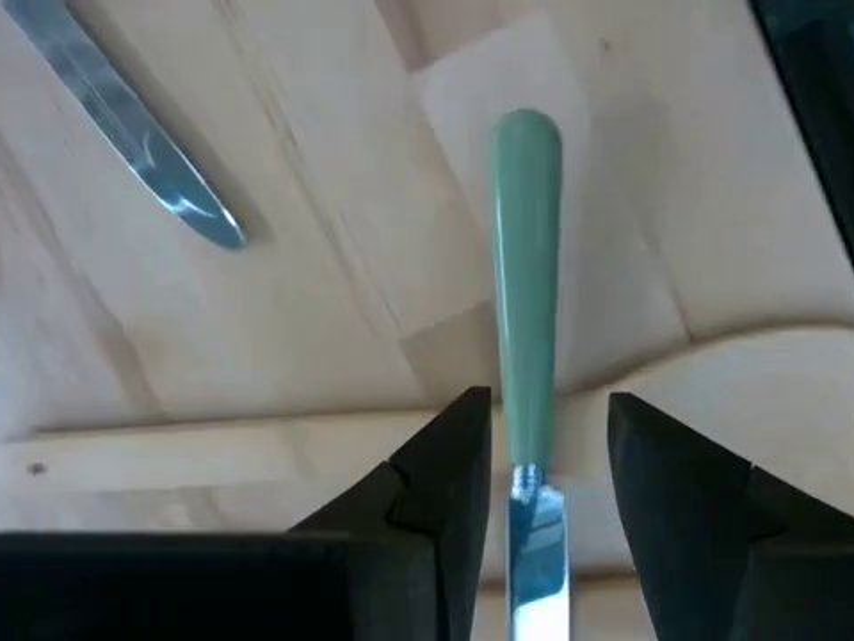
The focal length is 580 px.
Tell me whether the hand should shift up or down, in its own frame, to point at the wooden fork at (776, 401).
down
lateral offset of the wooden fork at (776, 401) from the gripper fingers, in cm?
7.5 centimetres to the right
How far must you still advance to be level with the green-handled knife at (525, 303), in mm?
about 57 millimetres
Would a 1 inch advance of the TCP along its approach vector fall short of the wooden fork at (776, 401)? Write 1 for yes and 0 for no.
1
